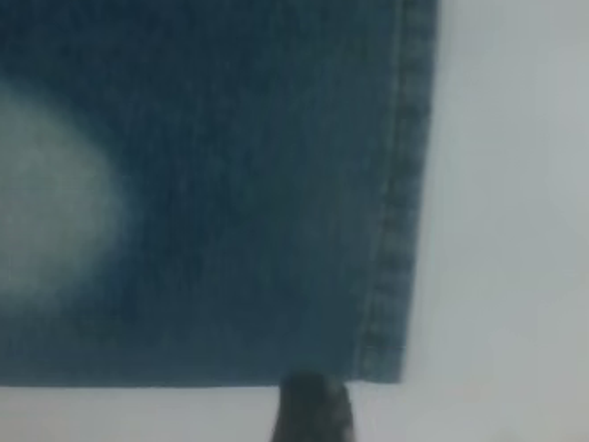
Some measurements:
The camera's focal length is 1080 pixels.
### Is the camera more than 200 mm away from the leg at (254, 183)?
Yes

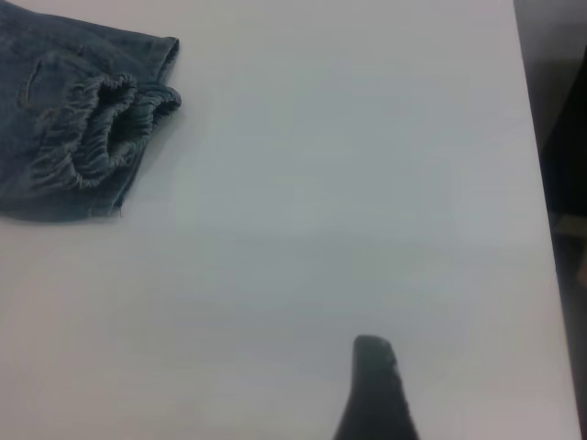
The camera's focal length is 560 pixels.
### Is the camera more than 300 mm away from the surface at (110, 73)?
Yes

